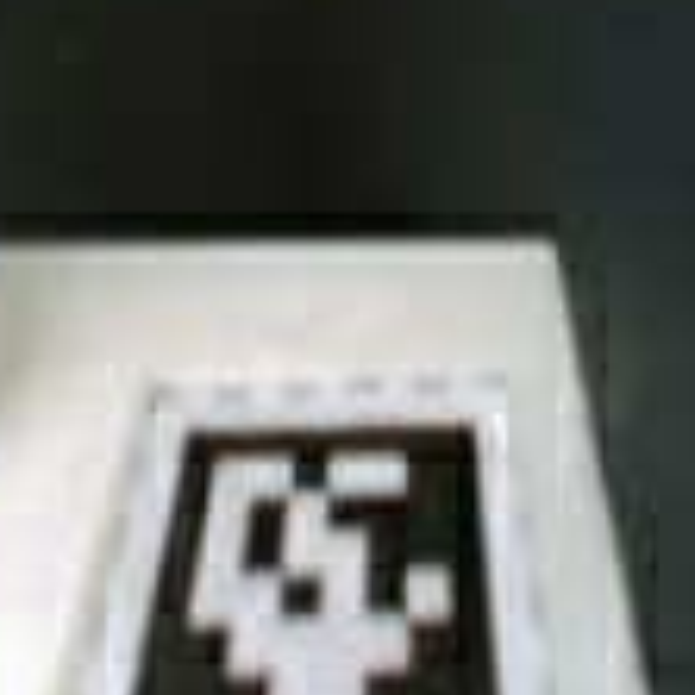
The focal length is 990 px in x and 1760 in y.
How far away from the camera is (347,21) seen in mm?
128

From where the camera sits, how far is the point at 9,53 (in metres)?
0.132

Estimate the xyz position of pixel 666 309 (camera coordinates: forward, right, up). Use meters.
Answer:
(0.136, 0.045, 0.003)

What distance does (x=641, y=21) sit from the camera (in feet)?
0.414

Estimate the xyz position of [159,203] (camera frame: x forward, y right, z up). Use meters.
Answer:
(0.136, -0.025, 0.011)

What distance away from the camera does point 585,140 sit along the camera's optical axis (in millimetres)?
131

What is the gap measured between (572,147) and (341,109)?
31 mm

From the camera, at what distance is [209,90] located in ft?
0.432

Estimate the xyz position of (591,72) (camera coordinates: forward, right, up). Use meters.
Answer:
(0.128, 0.032, 0.021)

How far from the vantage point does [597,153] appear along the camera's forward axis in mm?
131

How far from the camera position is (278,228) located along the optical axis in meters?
0.136

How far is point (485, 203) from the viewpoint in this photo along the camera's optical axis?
0.134 meters

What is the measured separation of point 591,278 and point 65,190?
2.84 inches

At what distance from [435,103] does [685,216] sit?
36 mm

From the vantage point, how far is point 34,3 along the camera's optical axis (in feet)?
0.425
